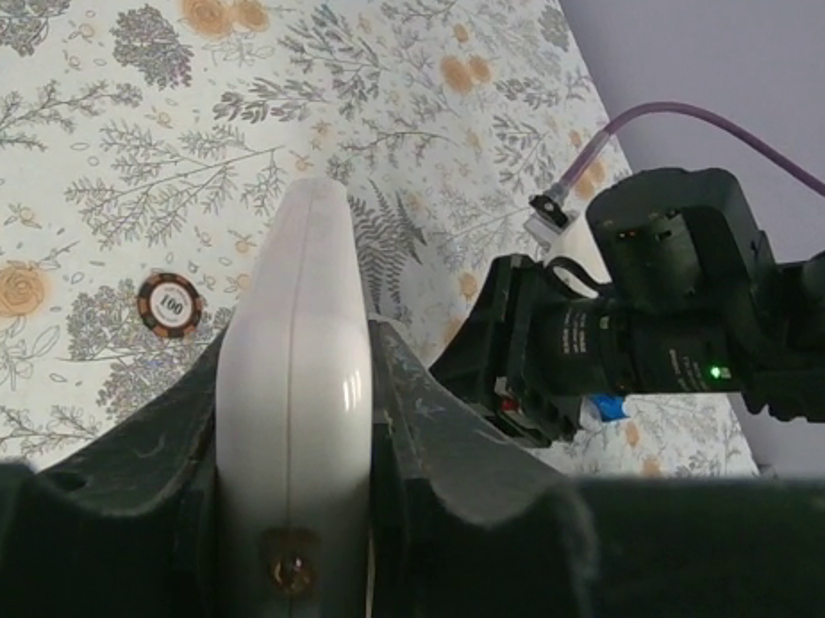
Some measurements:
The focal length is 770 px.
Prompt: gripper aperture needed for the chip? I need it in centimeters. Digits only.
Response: 4.0

